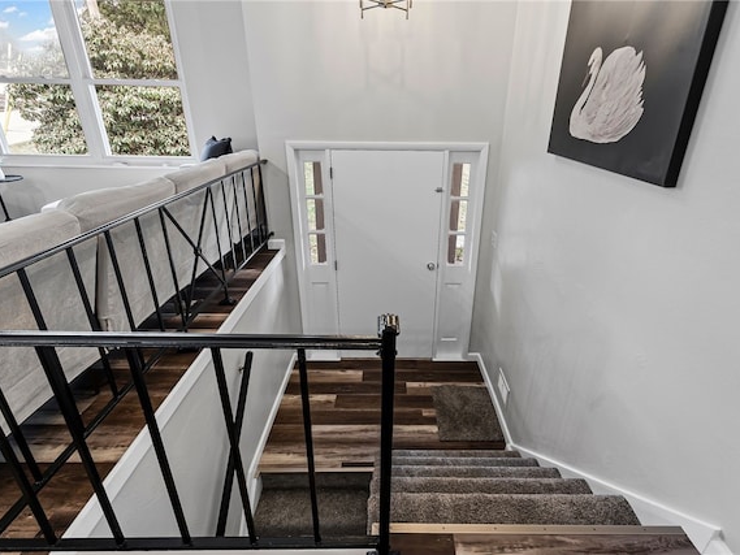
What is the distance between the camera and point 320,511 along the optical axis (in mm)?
2802

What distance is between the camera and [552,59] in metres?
2.16

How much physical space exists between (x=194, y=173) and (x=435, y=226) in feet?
6.55

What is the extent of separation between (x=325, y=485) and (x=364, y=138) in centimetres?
278

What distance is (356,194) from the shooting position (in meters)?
3.38

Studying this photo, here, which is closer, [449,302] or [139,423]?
[139,423]

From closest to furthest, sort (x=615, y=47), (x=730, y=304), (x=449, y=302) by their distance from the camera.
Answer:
(x=730, y=304), (x=615, y=47), (x=449, y=302)

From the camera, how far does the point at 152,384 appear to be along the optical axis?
1.79 metres

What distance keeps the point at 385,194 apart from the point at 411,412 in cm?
194

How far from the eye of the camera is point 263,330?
315 centimetres

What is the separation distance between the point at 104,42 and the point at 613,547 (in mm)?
5431

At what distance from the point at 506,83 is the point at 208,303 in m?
2.75

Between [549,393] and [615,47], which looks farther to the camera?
[549,393]

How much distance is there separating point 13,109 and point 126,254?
3.97 m

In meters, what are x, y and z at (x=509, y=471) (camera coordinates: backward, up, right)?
(-2.04, -1.05, 0.76)

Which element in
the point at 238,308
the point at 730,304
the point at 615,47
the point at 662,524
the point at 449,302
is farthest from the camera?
the point at 449,302

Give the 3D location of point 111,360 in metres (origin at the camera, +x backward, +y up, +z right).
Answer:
(-1.98, -0.42, -1.29)

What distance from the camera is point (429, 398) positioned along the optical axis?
3.51 meters

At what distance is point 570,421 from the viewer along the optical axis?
1901 millimetres

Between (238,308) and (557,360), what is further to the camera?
(238,308)

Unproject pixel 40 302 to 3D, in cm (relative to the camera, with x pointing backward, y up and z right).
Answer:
(-137, -8, -113)

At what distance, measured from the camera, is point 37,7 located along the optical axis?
3786mm

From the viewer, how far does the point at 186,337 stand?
91 cm
